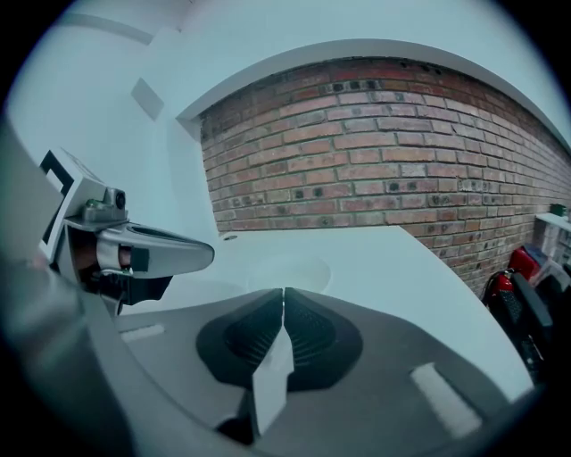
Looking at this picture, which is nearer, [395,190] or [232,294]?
[232,294]

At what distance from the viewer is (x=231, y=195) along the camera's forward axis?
64.5 cm

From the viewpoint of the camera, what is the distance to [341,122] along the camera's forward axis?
40.4 cm

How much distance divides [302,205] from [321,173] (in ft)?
0.49

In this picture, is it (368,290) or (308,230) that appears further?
(308,230)

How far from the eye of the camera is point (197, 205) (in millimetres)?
638

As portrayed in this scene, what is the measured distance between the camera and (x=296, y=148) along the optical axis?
1.597ft

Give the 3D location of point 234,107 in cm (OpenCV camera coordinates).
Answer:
(-25.0, -57.6, 50.4)

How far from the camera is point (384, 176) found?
16.05 inches

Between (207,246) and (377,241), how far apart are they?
0.42 metres

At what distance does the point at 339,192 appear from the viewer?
1.579 ft

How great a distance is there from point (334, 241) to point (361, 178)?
25.7 cm

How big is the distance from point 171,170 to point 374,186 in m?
0.88

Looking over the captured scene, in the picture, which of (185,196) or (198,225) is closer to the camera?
(185,196)

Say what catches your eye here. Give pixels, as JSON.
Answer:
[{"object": "cup", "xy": [290, 268]}]

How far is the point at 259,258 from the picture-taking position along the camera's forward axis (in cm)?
38.6

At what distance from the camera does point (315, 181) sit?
50.0 centimetres

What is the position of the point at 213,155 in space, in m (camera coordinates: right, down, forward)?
(-0.381, -0.373, 0.616)
